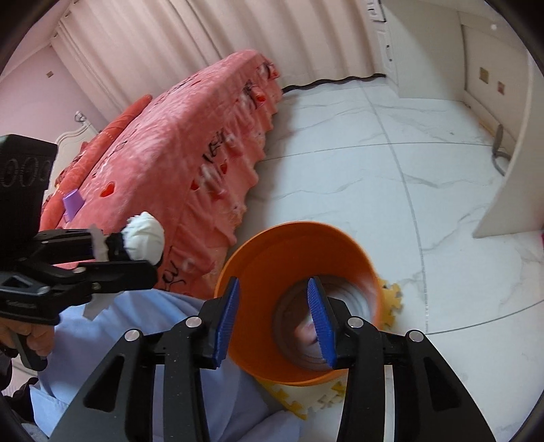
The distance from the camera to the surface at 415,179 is 66.0 cm.
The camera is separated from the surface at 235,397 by 30.1 cm.
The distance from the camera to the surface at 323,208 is 75.2 cm.
